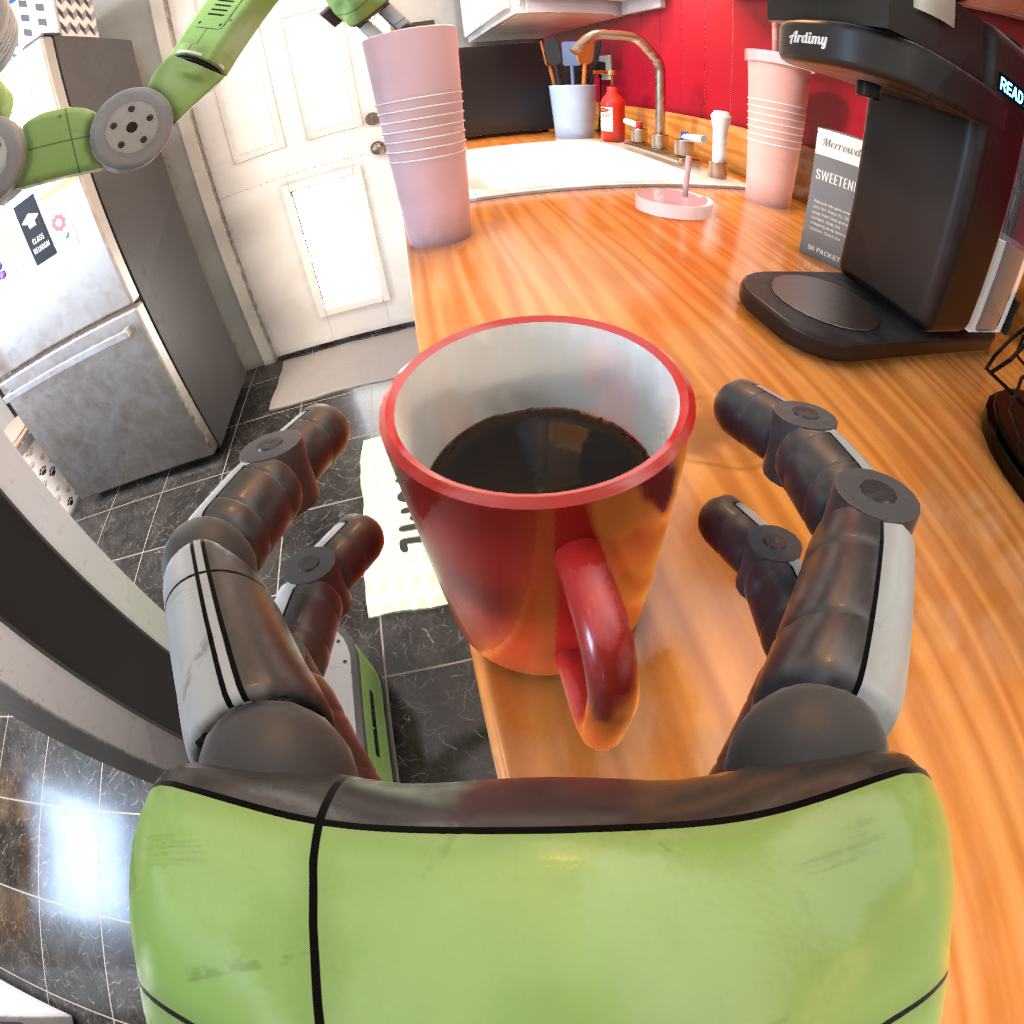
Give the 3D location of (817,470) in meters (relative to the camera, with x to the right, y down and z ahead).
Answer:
(0.058, -0.008, 0.081)

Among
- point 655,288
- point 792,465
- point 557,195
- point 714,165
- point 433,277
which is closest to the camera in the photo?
point 792,465

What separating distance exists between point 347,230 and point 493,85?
1.02 meters

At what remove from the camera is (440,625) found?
1.20 meters

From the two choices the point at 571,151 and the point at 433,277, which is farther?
the point at 571,151

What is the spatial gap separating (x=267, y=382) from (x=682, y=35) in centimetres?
210.7

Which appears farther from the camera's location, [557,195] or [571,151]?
[571,151]

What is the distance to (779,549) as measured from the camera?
0.12 meters

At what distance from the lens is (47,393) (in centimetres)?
122.4

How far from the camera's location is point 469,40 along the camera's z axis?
1281 mm

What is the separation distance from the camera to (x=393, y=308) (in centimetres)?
216.9

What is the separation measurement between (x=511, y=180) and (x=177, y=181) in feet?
5.08

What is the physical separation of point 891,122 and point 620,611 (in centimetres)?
43.6

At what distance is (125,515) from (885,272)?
2293 mm

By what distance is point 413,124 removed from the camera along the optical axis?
36.1 cm

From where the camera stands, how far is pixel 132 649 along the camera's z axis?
585mm

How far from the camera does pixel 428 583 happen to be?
4.188ft

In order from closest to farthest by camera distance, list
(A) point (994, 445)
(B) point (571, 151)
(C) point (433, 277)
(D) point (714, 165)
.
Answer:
(A) point (994, 445) < (C) point (433, 277) < (D) point (714, 165) < (B) point (571, 151)

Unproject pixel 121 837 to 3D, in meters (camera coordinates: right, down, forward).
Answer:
(-1.027, 0.856, 0.802)

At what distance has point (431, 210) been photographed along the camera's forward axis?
0.44 m

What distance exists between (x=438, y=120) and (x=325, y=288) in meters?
1.95

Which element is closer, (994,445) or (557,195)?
(994,445)

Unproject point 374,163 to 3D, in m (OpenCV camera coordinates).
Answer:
(-0.569, -1.443, 1.634)
